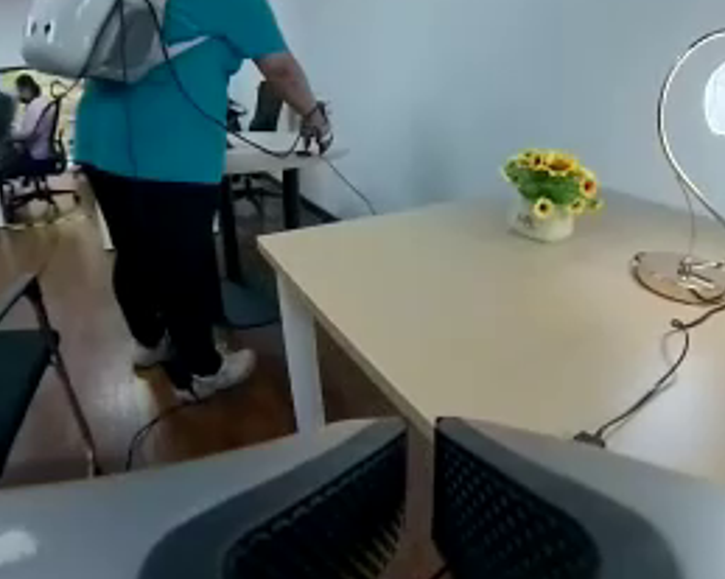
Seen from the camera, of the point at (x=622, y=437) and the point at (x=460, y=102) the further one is the point at (x=460, y=102).
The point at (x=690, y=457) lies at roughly twelve inches from the camera.
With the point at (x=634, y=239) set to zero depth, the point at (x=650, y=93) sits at seven inches.
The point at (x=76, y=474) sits forty-eight inches from the camera.
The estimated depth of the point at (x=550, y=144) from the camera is fifty-one inches.
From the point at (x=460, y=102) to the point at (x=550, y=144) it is twenty inches.
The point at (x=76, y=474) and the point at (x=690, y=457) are sixty-one inches apart.
